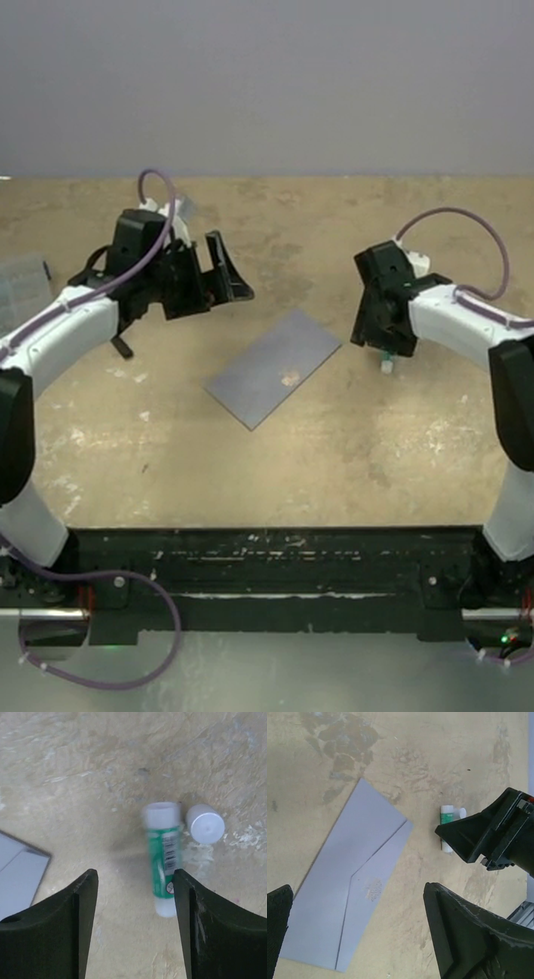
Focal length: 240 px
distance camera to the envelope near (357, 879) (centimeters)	30.0
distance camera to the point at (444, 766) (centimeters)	40.1
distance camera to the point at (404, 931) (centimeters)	37.3
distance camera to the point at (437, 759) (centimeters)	38.7
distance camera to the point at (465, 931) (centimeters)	8.9
